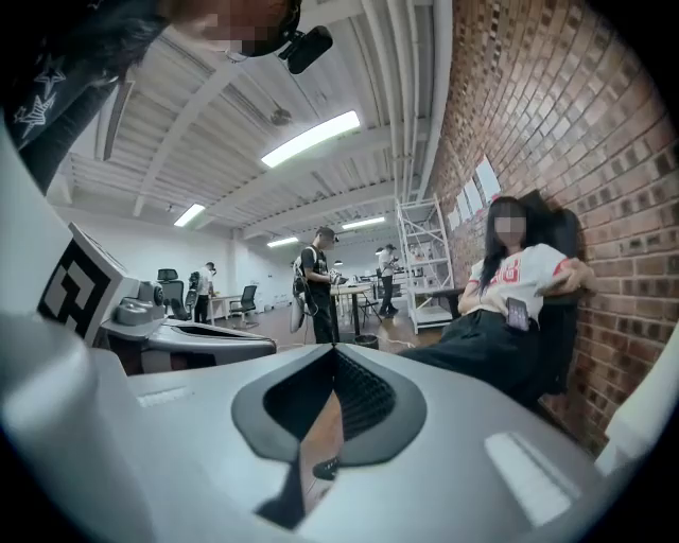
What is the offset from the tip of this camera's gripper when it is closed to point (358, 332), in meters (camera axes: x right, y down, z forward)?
(0.323, 0.941, 2.159)

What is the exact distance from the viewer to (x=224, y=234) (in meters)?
4.020

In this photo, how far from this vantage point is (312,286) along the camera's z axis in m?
1.445

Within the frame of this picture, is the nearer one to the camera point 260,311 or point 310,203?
point 310,203

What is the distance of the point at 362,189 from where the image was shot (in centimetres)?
336.3

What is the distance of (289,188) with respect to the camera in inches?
118.70

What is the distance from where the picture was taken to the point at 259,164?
7.103 ft

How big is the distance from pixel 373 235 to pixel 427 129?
3231 millimetres

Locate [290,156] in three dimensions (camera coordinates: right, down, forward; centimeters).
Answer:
(-50.9, -119.7, 150.8)

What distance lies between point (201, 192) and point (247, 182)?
1.005 metres

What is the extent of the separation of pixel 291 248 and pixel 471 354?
17.967 ft

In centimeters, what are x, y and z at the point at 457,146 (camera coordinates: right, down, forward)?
(108.4, -106.9, 102.4)

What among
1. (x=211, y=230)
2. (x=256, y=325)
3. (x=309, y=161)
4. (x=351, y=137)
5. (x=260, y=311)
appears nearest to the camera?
(x=351, y=137)

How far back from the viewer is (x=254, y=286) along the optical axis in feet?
10.945

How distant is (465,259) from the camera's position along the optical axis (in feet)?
4.727

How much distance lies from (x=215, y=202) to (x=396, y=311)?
4.606 metres

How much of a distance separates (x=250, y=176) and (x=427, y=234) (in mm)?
3006

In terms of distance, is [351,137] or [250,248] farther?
[250,248]

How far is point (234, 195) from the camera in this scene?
2.687m

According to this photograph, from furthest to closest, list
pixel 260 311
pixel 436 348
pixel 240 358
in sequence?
1. pixel 260 311
2. pixel 436 348
3. pixel 240 358

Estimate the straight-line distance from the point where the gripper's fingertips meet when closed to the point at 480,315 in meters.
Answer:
0.607

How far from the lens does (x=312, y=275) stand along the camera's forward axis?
140.9 cm

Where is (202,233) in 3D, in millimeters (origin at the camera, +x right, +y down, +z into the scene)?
(-3552, -846, 3435)

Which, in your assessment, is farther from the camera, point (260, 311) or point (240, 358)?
point (260, 311)

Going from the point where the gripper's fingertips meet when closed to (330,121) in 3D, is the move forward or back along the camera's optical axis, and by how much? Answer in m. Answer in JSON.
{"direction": "forward", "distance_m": 1.028}

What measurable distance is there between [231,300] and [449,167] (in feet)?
16.306

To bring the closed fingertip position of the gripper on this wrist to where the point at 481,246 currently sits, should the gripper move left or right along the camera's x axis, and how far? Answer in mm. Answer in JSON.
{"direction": "right", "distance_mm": 1244}
